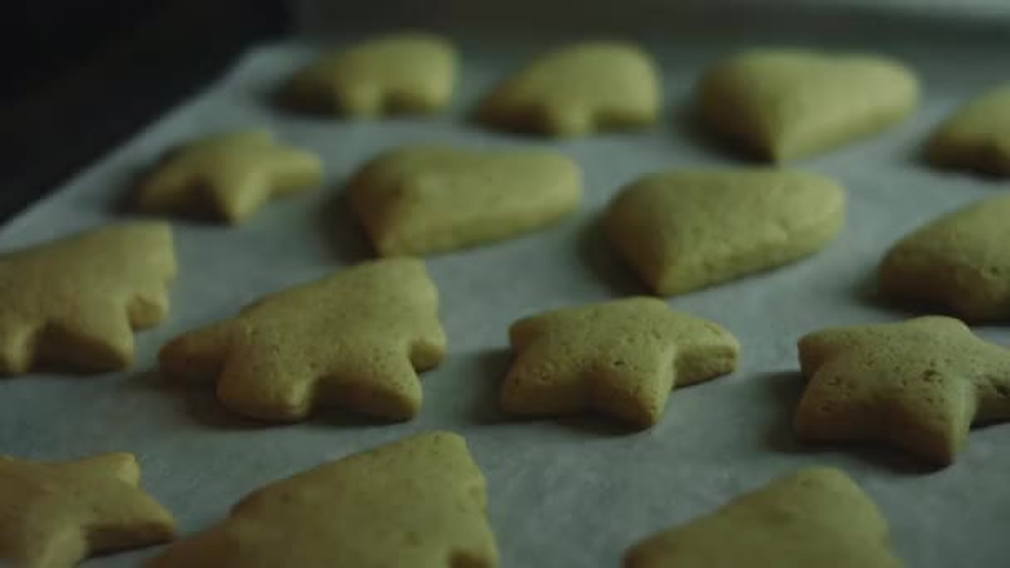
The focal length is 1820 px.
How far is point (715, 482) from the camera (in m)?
0.402
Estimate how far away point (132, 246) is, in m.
0.480
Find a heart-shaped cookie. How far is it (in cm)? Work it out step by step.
Position in the image: (721, 223)
Opposite edges: (610, 236), (844, 206)
Span in pixels = sqrt((844 - 610)^2 + (236 - 206)^2) = 236 px
Real span ≈ 6.2 cm
Distance = focal length * real span / span in pixels = 1820 * 6.2 / 236 = 47.8 cm
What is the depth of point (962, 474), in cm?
39.9
